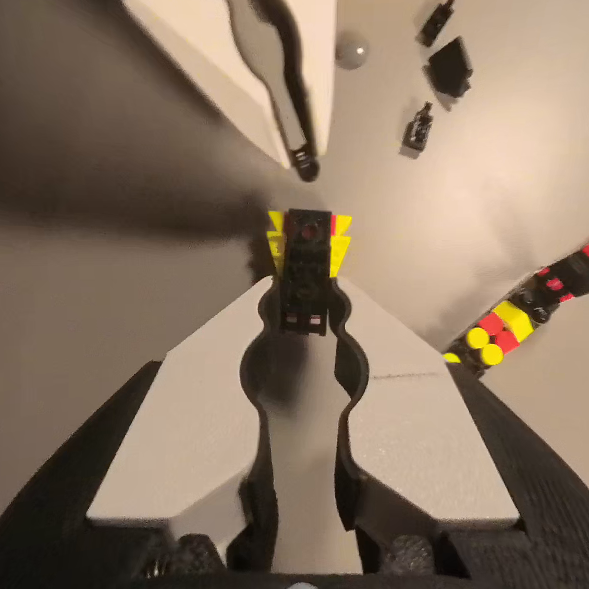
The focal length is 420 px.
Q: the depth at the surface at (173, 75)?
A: about 0.190 m
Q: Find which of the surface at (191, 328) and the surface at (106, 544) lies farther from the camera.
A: the surface at (191, 328)
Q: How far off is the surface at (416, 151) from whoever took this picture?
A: about 0.188 m
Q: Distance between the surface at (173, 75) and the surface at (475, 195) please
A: about 0.141 m
